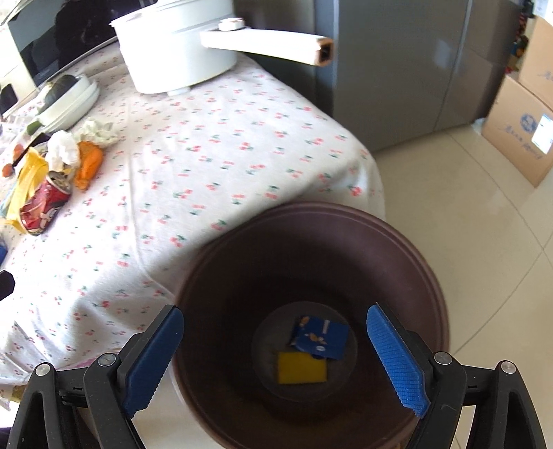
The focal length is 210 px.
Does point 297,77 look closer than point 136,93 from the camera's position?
No

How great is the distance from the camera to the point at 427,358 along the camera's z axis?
68mm

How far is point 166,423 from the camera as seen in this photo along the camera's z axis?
370 millimetres

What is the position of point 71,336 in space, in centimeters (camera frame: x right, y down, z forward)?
(-23.7, 12.1, 20.2)

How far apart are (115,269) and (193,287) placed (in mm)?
79

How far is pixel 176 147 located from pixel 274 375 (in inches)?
15.71

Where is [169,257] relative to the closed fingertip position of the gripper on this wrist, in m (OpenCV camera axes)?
(-0.097, -0.014, 0.084)

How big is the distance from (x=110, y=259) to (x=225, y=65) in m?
0.386

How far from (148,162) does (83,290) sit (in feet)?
0.565

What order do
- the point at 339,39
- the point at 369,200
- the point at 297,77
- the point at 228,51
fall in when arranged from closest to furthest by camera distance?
the point at 369,200
the point at 339,39
the point at 228,51
the point at 297,77

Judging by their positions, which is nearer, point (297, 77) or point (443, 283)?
point (443, 283)

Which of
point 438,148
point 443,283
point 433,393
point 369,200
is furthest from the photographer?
point 438,148

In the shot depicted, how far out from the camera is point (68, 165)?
26.6cm

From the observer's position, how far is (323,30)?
34.3 cm

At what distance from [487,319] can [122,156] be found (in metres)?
0.769

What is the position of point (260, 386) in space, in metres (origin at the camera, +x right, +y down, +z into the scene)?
(-0.028, 0.261, 0.371)

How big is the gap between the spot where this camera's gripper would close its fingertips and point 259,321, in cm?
32.9

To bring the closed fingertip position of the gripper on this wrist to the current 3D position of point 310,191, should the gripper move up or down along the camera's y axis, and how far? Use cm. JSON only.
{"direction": "up", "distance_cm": 7.8}

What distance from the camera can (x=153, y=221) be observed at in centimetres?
22.7

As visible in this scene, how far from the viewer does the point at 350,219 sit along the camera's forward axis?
0.835ft

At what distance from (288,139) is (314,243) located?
4.94 inches

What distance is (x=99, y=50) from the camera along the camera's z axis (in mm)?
393

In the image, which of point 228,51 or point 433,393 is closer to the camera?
point 433,393

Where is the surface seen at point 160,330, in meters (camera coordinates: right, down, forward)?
(-0.046, 0.039, 0.087)

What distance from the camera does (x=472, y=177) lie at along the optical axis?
61.6 centimetres

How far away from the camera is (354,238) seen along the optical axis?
27.2 centimetres

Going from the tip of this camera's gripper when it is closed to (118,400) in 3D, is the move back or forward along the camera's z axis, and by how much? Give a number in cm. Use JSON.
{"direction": "back", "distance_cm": 7.9}
